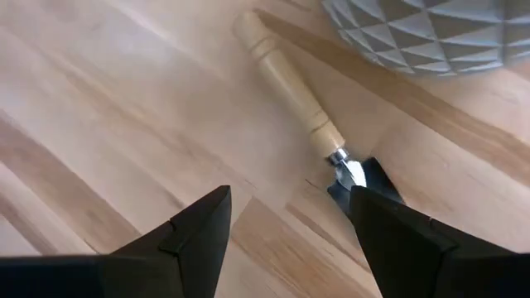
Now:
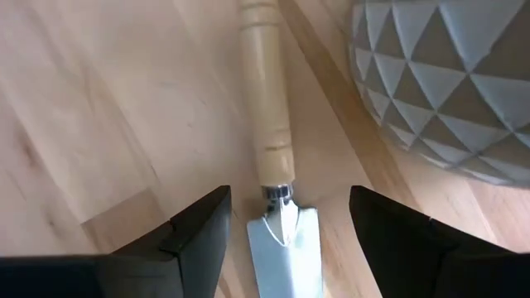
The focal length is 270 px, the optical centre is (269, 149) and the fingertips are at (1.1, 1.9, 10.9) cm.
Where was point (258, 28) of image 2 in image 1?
[267, 57]
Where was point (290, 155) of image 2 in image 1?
[332, 127]
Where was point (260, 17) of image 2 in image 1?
[264, 49]
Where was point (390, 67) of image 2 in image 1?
[379, 31]
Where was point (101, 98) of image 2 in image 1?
[201, 154]
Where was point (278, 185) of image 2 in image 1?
[334, 152]
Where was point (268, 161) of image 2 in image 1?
[318, 138]
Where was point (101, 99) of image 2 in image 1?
[201, 155]
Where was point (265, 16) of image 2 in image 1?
[267, 47]
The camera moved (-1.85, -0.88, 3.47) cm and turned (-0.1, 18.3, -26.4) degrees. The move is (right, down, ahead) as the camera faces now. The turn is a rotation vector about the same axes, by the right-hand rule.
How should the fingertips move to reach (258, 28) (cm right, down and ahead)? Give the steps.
Match in image 1: (267, 57)
Lens distortion: small
With the camera's turn undone = (267, 57) rotated by (0.1, -18.3, 26.4) degrees = (225, 43)
Disparity in x = 225 - 258 = -33 px
Pixels from centre = 225 - 269 = -44 px
Depth = (focal length * move right - pixels from centre * move ahead) / disparity = (270 * (-1.85) - (-44) * 3.47) / (-33) = (-499.5 - (-152.68)) / (-33) = -346.82 / (-33) = 10.5 cm
Right of the camera = (x - centre x) * depth / focal length = (258 - 269) * 10.5 / 270 = -0.4 cm
Down from the camera = (y - centre y) * depth / focal length = (28 - 149) * 10.5 / 270 = -4.7 cm
From the fingertips = (right, down, depth) - fingertips = (-0.4, -4.7, 10.5) - (1.1, 1.9, 10.9) = (-1.5, -6.6, -0.4) cm
Would the fingertips close on that exact spot? no
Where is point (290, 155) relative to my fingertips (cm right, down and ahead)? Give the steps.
Match in image 1: (332, 127)
Lens distortion: small
With the camera's turn undone = (332, 127) rotated by (0.1, -18.3, 26.4) degrees = (251, 137)
Disparity in x = 251 - 290 = -39 px
Pixels from centre = 251 - 269 = -18 px
Depth = (focal length * move right - pixels from centre * move ahead) / disparity = (270 * (-1.85) - (-18) * 3.47) / (-39) = (-499.5 - (-62.46)) / (-39) = -437.04 / (-39) = 11.2 cm
Right of the camera = (x - centre x) * depth / focal length = (290 - 269) * 11.2 / 270 = 0.9 cm
Down from the camera = (y - centre y) * depth / focal length = (155 - 149) * 11.2 / 270 = 0.2 cm
From the fingertips = (right, down, depth) - fingertips = (0.9, 0.2, 11.2) - (1.1, 1.9, 10.9) = (-0.2, -1.7, 0.3) cm
Would the fingertips close on that exact spot? maybe
